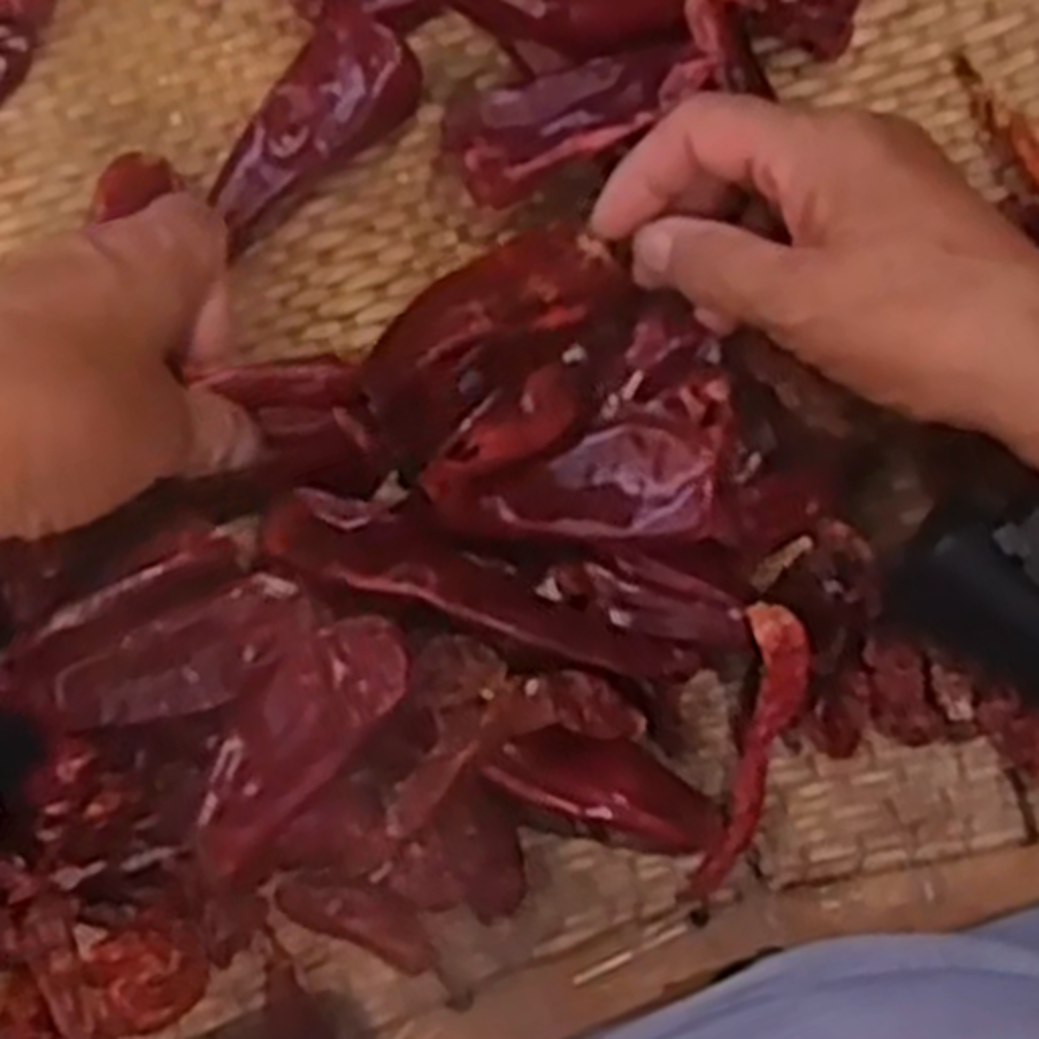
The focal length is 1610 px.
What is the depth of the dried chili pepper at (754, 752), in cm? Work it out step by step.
Opposite edges: (773, 602), (706, 901)
True size ≈ 7.8 cm
Size in pixels = √((773 - 706)² + (901 - 602)²) = 306 px
Distance from the camera = focal length · true size / size in pixels = 1610 · 7.8 / 306 = 41.0 cm
